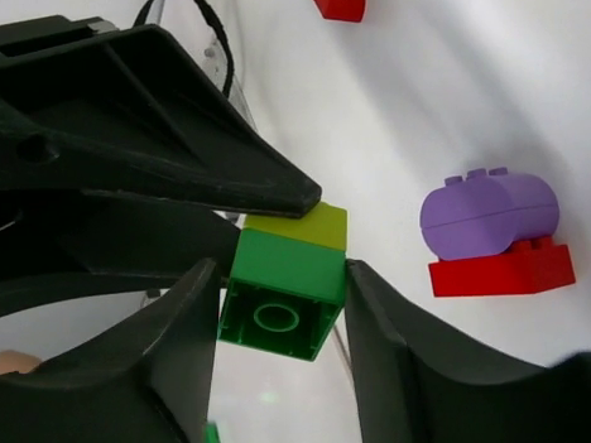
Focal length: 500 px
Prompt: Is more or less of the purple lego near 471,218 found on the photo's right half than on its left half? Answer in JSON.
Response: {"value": "more"}

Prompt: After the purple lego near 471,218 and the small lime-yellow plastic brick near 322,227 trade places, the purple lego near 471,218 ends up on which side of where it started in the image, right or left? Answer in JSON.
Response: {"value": "left"}

